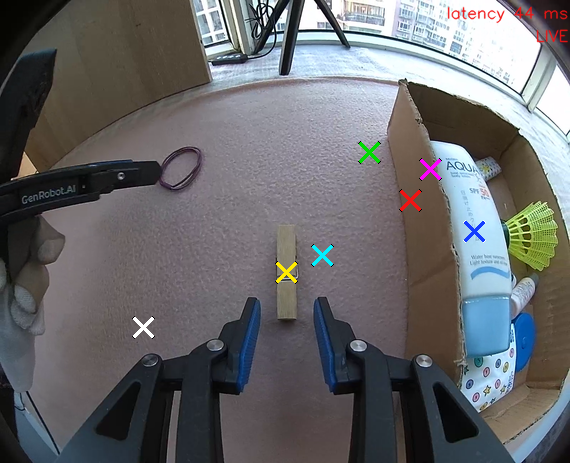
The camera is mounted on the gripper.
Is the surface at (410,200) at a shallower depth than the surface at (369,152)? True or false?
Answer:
True
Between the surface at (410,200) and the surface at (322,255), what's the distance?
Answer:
About 7.4cm
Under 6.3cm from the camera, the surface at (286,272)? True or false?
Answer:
False
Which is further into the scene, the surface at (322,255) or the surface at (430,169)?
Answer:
The surface at (322,255)
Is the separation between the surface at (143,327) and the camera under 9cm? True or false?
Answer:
False
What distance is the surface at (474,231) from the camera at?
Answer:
About 8.5cm
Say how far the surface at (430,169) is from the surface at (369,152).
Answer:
About 8.7cm
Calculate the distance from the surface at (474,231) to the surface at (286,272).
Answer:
About 11.4cm
